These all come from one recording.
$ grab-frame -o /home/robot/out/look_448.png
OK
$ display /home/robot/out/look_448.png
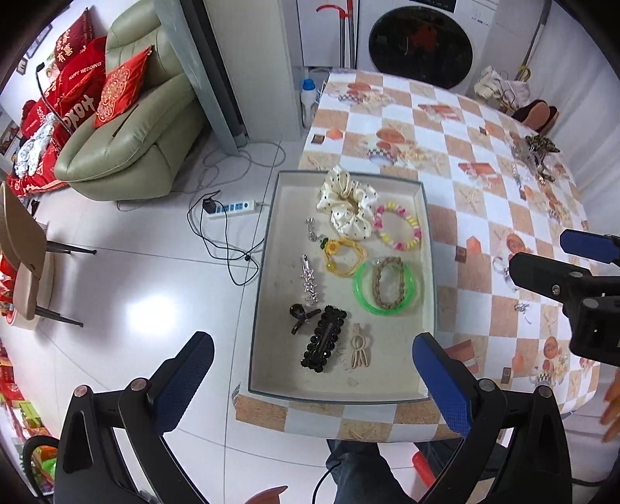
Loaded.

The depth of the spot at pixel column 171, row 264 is 93.4 centimeters.
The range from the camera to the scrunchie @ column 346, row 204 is 31.2 centimeters.
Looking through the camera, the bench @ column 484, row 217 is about 32.3 centimeters away.
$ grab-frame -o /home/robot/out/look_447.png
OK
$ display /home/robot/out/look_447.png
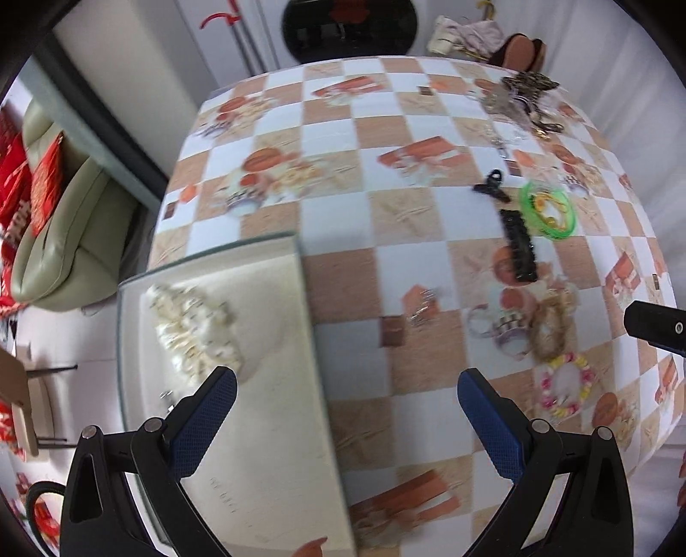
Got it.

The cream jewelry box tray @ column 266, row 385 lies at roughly 20.2 centimeters from the camera.
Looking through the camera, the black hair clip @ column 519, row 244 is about 21.3 centimeters away.
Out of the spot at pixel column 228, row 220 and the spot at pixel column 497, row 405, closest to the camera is the spot at pixel column 497, row 405.
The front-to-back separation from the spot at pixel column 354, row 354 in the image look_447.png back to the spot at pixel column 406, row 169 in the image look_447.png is 4.7 centimeters.
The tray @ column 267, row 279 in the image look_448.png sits 29.6 centimeters from the camera.
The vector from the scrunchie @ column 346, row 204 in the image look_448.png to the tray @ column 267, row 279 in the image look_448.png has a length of 14.3 centimeters.
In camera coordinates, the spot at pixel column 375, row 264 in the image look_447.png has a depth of 22.9 centimeters.
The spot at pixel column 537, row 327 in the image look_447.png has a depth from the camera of 19.8 centimeters.
